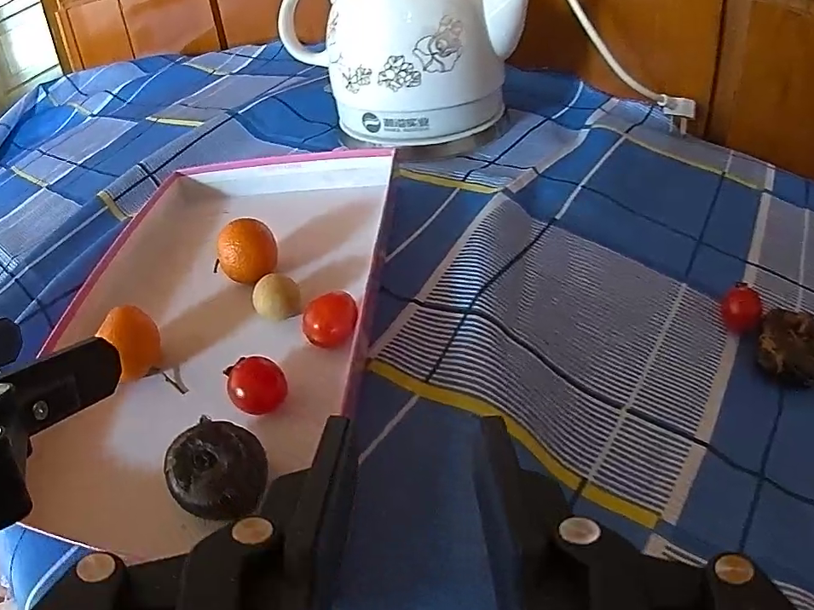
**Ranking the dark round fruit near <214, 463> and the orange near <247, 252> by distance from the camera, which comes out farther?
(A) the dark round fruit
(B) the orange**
(B) the orange

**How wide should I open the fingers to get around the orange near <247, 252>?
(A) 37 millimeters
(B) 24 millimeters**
(A) 37 millimeters

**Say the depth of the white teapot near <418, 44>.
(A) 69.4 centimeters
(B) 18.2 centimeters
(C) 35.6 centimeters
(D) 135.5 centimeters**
(C) 35.6 centimeters

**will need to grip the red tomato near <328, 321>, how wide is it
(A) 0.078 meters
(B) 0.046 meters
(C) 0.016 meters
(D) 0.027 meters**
(D) 0.027 meters

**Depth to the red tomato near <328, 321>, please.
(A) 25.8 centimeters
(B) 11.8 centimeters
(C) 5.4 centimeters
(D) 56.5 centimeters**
(A) 25.8 centimeters

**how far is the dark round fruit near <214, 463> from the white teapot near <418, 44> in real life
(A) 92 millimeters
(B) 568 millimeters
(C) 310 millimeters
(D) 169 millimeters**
(C) 310 millimeters

